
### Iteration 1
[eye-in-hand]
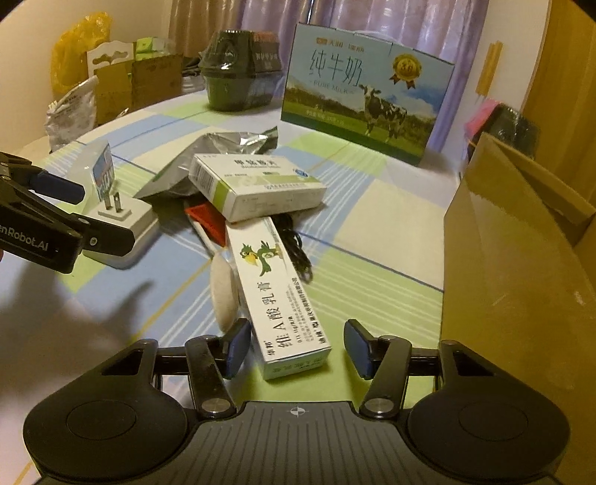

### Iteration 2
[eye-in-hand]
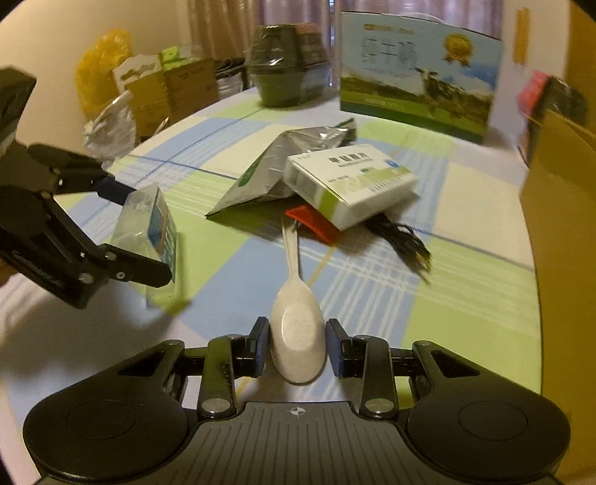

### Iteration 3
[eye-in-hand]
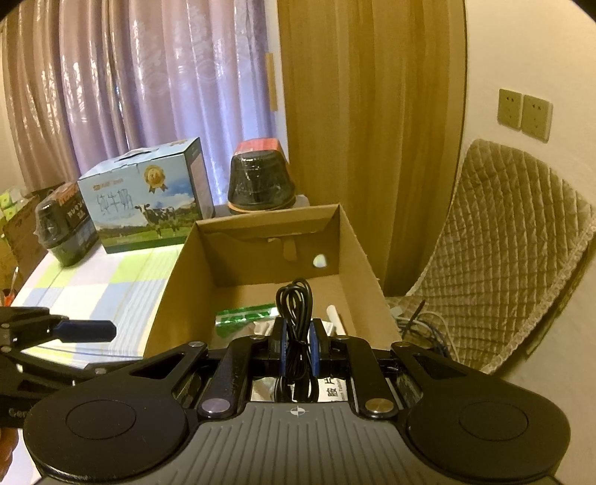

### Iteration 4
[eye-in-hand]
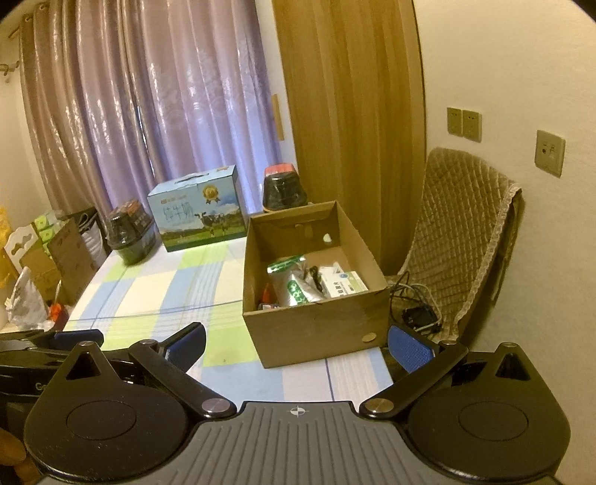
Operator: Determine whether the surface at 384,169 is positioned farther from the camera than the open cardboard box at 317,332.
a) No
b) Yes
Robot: b
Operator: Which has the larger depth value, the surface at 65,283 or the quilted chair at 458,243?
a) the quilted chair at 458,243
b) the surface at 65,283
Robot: b
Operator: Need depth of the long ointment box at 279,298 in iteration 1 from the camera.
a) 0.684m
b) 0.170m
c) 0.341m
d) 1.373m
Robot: b
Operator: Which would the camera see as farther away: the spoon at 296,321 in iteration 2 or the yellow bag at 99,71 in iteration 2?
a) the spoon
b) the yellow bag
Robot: b
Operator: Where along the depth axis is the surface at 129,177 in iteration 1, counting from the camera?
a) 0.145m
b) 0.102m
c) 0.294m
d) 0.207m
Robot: c
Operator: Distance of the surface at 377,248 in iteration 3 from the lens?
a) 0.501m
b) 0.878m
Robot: b
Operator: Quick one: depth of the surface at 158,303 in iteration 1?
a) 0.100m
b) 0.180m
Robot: b
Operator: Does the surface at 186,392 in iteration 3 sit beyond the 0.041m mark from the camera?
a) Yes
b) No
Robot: a
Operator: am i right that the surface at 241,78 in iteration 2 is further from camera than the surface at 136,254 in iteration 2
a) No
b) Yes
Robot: b
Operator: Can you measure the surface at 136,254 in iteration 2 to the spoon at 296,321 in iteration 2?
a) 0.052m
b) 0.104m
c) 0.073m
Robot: b
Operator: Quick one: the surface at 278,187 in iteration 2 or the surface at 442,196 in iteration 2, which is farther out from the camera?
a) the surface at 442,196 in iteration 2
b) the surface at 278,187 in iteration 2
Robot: a
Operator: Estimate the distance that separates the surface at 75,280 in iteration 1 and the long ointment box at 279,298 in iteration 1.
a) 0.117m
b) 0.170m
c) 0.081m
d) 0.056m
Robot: b
